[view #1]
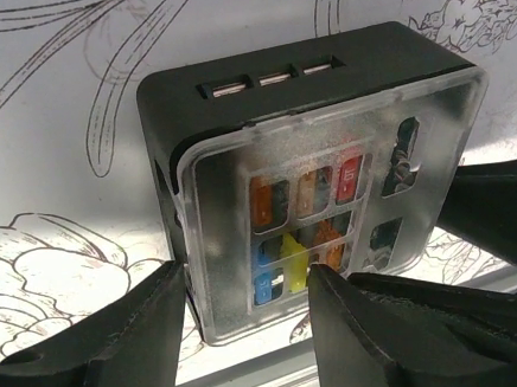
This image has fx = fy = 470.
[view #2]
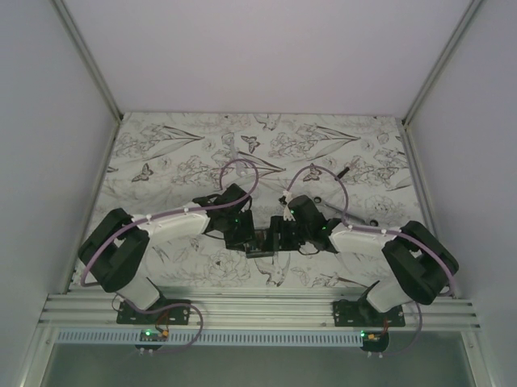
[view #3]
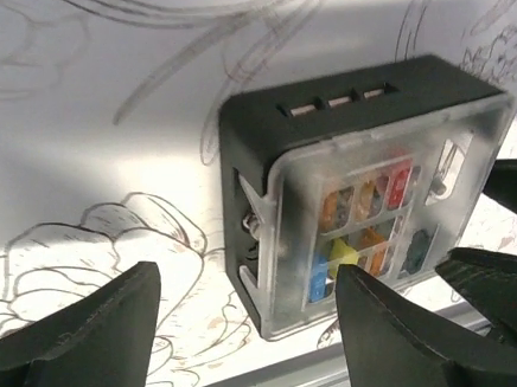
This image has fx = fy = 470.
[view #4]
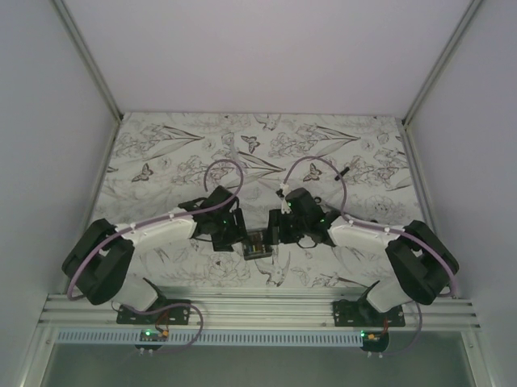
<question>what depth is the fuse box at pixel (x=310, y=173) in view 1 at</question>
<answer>121mm.</answer>
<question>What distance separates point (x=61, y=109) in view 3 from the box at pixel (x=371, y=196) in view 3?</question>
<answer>93mm.</answer>
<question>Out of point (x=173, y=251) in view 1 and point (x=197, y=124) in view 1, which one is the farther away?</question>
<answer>Point (x=173, y=251) in view 1.</answer>
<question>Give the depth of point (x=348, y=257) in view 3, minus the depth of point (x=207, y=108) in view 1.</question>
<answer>48mm.</answer>
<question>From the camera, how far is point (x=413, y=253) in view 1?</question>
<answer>170mm.</answer>
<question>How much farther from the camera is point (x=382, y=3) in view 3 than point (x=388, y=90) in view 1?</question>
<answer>31mm.</answer>
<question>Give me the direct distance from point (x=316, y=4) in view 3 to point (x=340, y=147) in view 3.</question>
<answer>45mm.</answer>
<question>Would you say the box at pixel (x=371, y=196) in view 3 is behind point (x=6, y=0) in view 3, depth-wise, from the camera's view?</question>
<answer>Yes.</answer>
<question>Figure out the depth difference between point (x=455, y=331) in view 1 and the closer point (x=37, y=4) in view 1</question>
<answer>34mm.</answer>
